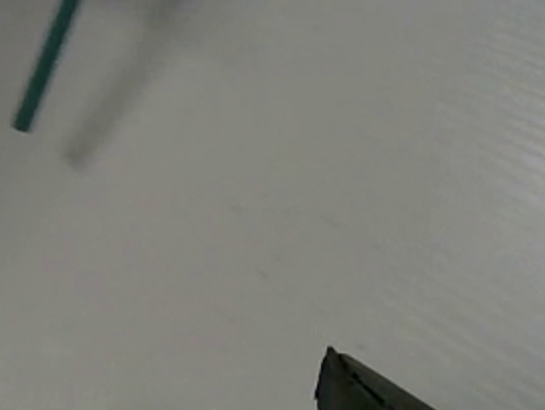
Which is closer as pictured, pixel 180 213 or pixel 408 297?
pixel 408 297

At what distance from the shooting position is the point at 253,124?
0.831ft

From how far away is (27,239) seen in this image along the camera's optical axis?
294 millimetres

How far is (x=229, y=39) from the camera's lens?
0.26 metres

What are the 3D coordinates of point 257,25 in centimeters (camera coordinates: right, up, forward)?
(-0.6, 5.6, 26.0)

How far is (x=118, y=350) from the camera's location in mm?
262

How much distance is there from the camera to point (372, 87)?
9.29 inches

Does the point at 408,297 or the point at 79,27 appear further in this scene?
the point at 79,27

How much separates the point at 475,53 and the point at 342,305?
0.07 meters

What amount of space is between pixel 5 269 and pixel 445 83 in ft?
0.57

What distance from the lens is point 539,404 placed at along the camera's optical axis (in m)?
0.20

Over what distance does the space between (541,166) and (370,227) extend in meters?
0.05

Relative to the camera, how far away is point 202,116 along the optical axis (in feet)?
0.87

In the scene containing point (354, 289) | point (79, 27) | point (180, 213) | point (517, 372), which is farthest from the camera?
point (79, 27)

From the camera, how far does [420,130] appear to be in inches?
8.92

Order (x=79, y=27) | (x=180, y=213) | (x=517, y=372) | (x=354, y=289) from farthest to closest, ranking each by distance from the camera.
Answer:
(x=79, y=27), (x=180, y=213), (x=354, y=289), (x=517, y=372)

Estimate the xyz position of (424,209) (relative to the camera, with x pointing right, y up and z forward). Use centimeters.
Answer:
(4.0, -0.2, 22.1)

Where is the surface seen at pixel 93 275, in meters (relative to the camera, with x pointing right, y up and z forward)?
(-0.063, -0.025, 0.274)

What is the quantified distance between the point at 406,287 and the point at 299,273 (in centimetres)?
3.2

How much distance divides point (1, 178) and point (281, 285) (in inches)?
5.37

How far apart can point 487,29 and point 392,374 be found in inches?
3.70

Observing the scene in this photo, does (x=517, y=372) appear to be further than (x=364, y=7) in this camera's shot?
No

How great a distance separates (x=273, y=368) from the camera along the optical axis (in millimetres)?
233
